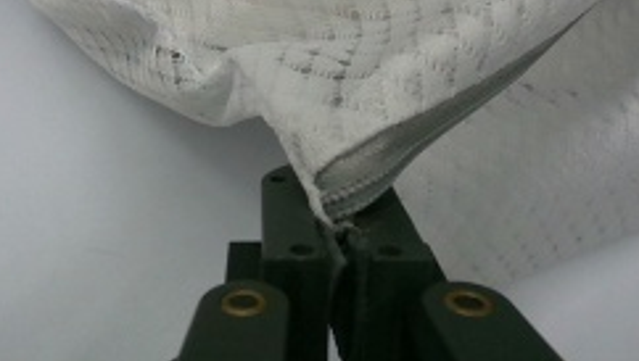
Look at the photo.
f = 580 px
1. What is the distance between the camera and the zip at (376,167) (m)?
The zip at (376,167) sits about 0.094 meters away.
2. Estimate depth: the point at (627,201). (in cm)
I'd estimate 17.3 centimeters.
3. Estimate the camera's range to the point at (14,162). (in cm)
17.6 centimeters or so.
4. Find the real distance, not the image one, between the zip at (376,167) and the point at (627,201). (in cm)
Close to 11.3 centimeters.
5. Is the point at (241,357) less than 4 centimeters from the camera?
no
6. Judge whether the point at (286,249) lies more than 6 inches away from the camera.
no
